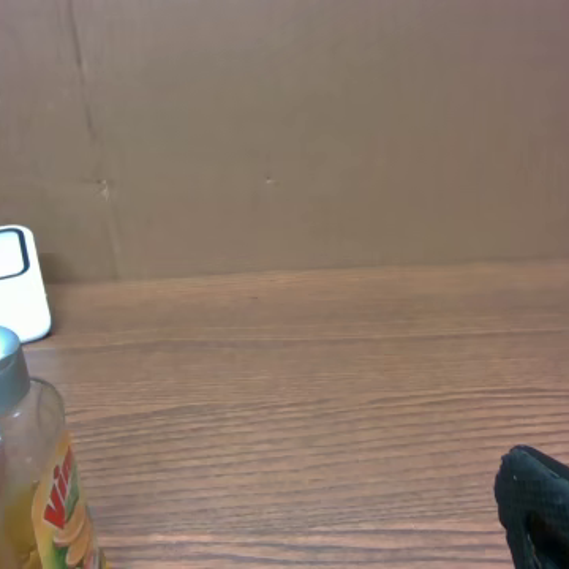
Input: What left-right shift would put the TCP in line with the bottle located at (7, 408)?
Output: Left 0.092 metres.
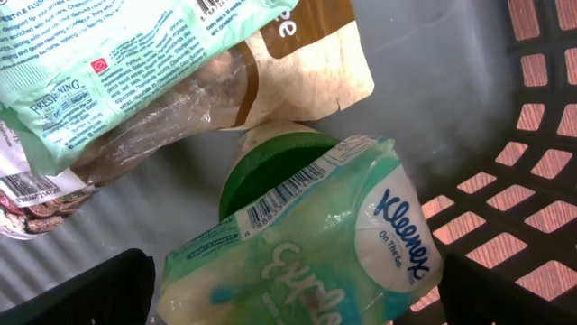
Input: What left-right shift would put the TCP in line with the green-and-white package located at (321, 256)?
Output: Right 0.009 metres.
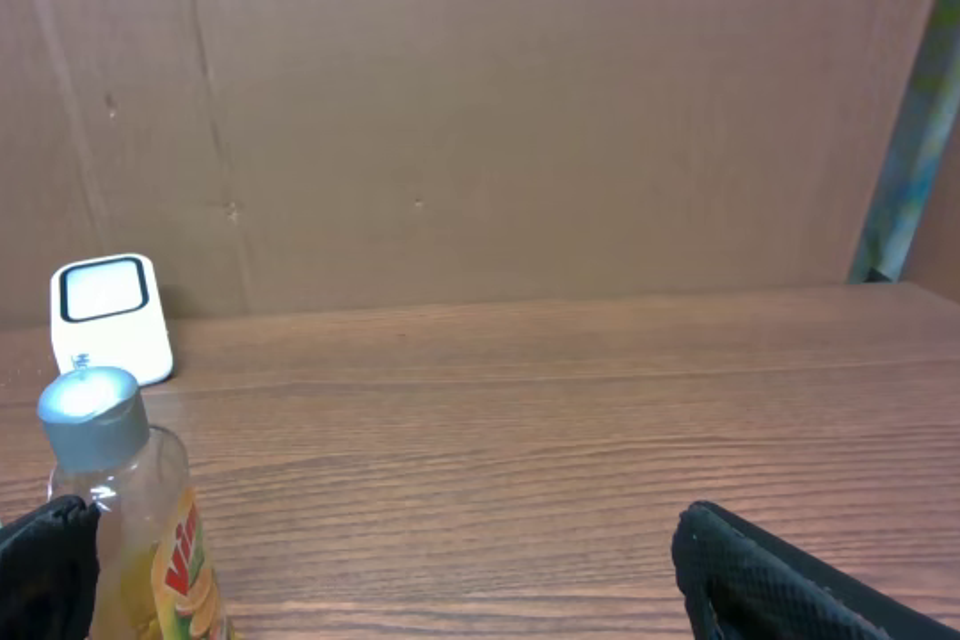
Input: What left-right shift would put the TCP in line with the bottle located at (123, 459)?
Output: Left 0.092 metres.
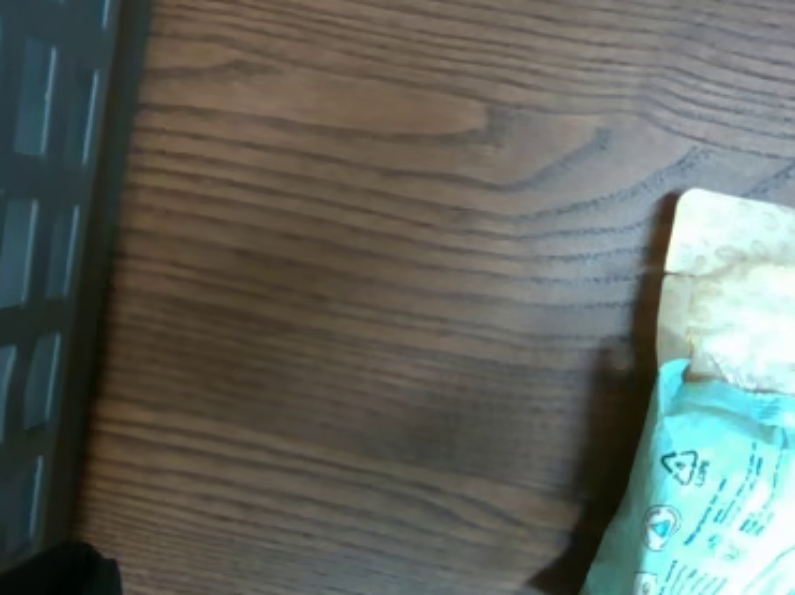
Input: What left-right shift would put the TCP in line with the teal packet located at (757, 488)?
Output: Right 0.082 metres.
